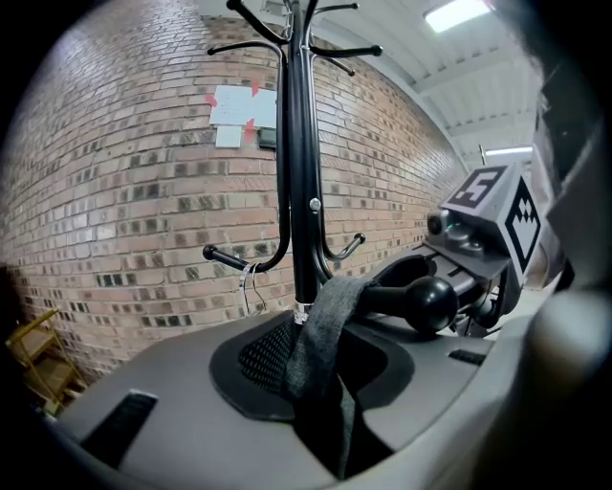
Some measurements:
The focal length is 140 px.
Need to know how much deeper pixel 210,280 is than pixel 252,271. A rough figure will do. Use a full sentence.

The offset in depth of pixel 210,280 relative to pixel 252,271 is 27 centimeters.

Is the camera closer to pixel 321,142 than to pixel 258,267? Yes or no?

no

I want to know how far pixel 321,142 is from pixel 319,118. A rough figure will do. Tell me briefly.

Pixel 321,142 and pixel 319,118 sit about 13 centimeters from each other.

